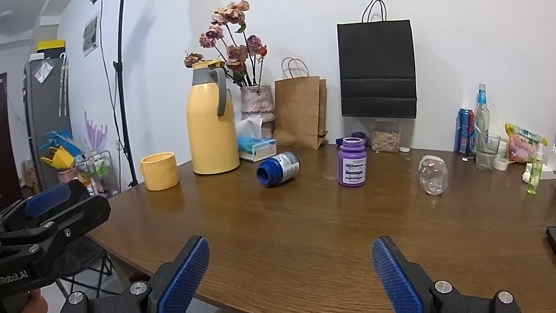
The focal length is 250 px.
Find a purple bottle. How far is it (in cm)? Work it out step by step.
Pixel: (350, 165)
Opposite edges: (351, 186), (352, 137)
Apparent size = sqrt((352 - 351)^2 + (186 - 137)^2) = 49 px
Physical size ≈ 10.5 cm
Depth = focal length * physical size / apparent size = 250 * 10.5 / 49 = 53.6 cm
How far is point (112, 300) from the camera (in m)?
0.062
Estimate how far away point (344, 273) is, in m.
0.269
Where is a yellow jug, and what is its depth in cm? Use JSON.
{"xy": [209, 105], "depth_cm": 58.4}
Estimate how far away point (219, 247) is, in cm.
32.8
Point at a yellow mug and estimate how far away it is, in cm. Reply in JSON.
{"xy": [158, 168], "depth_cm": 53.1}
